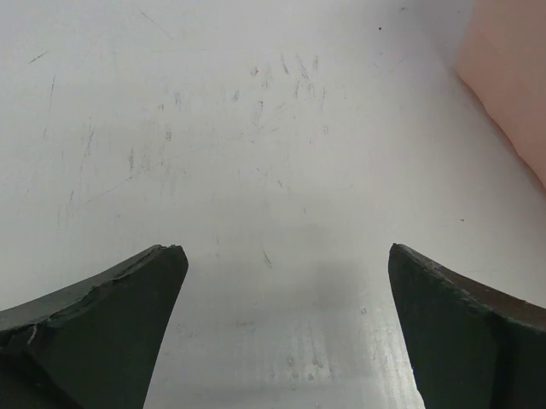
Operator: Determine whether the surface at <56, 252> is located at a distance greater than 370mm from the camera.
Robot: nope
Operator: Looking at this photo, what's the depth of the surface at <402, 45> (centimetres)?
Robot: Somewhere near 26.0cm.
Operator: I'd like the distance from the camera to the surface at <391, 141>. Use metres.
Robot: Close to 0.230m.
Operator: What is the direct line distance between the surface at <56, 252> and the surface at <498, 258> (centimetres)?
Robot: That's roughly 24.5cm.
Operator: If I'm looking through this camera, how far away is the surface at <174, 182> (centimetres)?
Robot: Looks like 22.2cm.
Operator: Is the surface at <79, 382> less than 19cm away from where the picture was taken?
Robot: yep
